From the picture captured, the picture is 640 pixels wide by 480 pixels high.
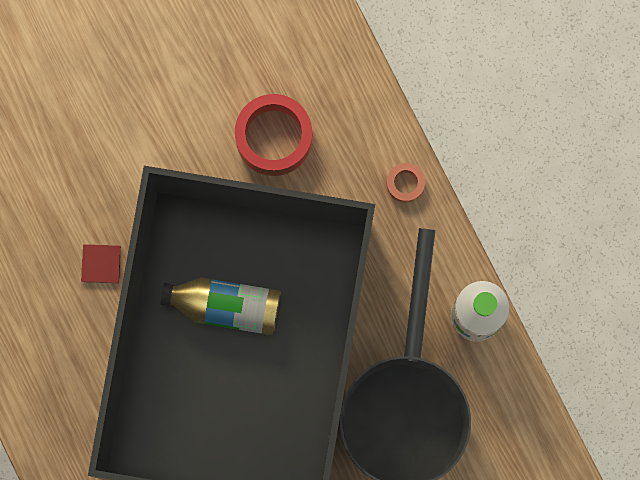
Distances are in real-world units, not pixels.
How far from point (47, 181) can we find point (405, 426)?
58.5cm

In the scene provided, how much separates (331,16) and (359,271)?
40.9cm

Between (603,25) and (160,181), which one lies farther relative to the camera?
(603,25)

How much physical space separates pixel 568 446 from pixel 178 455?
1.704ft

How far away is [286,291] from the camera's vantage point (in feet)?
10.04

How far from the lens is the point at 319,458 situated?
3.03 m

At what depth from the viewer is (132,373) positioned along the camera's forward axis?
3.04 meters

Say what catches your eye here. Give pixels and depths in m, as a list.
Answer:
- bottle [479,311]: 2.896 m

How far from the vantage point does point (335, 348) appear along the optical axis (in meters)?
3.05

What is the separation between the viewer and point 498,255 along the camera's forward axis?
13.174 feet

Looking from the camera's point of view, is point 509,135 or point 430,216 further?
point 509,135

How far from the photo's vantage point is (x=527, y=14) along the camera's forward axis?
4.07 m

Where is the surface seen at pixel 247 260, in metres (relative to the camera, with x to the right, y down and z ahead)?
(-0.097, 0.028, 3.065)

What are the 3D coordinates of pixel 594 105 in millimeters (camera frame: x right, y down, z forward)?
(488, -239, 4051)

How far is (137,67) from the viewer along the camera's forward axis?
3102 millimetres

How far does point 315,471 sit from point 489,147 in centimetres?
115.8

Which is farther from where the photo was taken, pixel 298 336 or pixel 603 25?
pixel 603 25

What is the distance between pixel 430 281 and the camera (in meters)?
3.06
